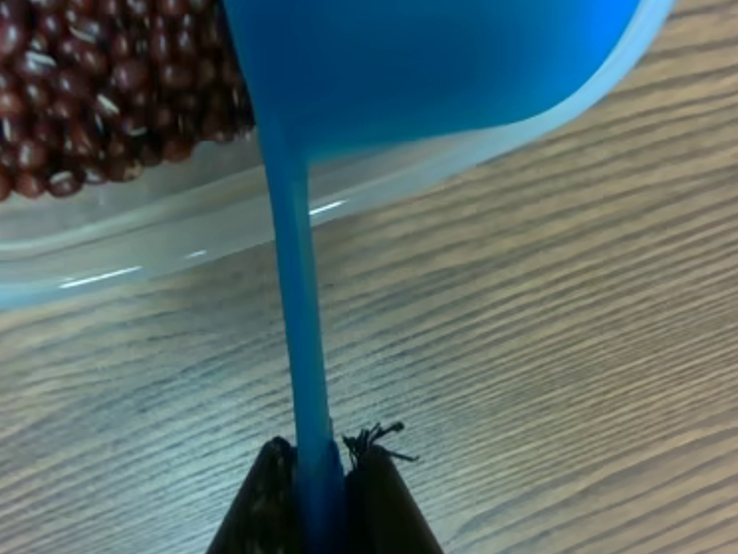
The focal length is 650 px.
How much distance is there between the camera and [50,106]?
0.407 ft

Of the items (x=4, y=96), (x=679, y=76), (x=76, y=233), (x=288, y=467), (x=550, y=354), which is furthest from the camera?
(x=550, y=354)

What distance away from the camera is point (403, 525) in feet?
0.229

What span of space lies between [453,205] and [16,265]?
0.123 meters

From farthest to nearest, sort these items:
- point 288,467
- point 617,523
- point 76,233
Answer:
point 617,523 → point 76,233 → point 288,467

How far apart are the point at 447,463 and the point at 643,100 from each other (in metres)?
0.132

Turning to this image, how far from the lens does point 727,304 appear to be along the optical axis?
0.226m

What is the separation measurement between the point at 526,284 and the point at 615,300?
0.109 ft

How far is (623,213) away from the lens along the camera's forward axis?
0.671 ft

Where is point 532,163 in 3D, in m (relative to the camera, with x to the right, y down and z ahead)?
(0.049, -0.034, 0.192)

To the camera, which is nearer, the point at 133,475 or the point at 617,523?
the point at 133,475

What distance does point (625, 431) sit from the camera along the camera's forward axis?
235 millimetres

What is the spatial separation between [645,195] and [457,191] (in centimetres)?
6.3

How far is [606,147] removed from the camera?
0.196 meters

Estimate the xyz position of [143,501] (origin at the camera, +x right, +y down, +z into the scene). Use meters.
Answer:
(-0.071, 0.070, 0.203)

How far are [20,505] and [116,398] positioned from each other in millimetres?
46

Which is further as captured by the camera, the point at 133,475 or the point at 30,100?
the point at 133,475

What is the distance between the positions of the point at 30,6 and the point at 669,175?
0.597 feet

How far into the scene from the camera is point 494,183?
0.630 ft

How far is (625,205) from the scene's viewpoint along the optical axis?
0.669 ft

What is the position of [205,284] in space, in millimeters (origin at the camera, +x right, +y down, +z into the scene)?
(-47, 2, 183)

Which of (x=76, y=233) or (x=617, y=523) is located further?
(x=617, y=523)

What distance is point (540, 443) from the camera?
0.752ft
